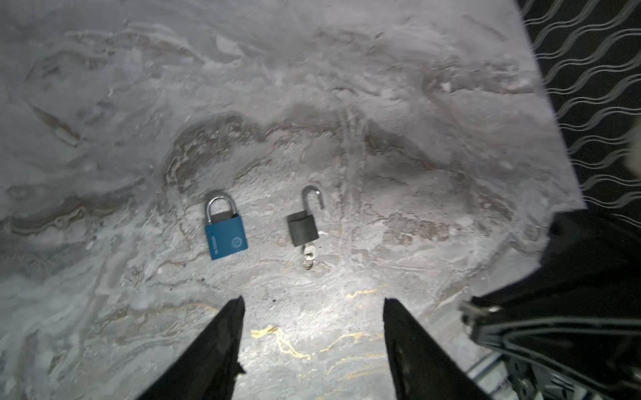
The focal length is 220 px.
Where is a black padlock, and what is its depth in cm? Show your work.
Pixel: (301, 222)
Edge pixels: (299, 245), (310, 185)
Size in the image = √((310 − 299)² + (245 − 185)²) = 61 px
Physical size ≈ 7.1 cm
Depth = focal length × physical size / size in the image = 220 × 7.1 / 61 = 25.6 cm
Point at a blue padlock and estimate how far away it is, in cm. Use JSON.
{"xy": [225, 232], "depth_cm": 23.4}
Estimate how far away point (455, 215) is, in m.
0.356
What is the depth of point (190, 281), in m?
0.229
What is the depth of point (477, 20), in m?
0.451
